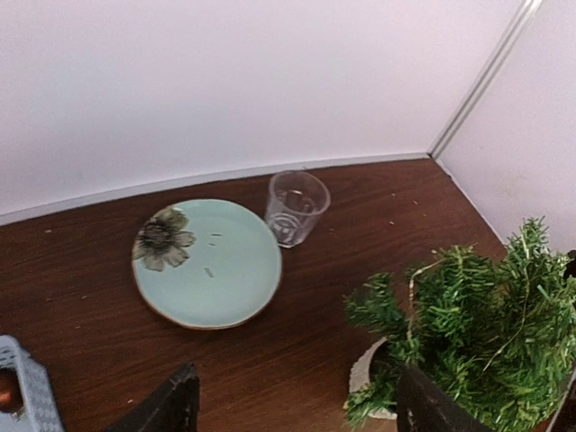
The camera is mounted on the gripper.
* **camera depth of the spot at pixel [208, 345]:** 33cm
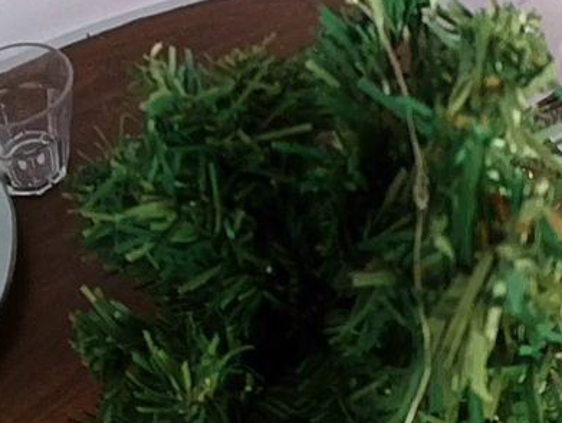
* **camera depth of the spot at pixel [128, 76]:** 44cm
